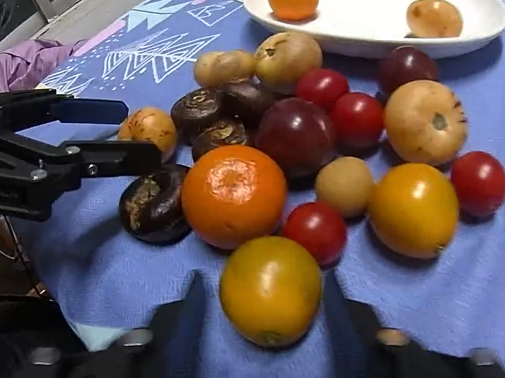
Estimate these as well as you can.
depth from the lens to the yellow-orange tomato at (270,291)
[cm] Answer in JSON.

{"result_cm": 10}

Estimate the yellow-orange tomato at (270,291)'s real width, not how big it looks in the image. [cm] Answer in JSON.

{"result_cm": 4}

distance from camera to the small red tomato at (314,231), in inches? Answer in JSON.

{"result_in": 5}

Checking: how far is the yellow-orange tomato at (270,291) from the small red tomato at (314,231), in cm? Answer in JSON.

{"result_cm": 3}

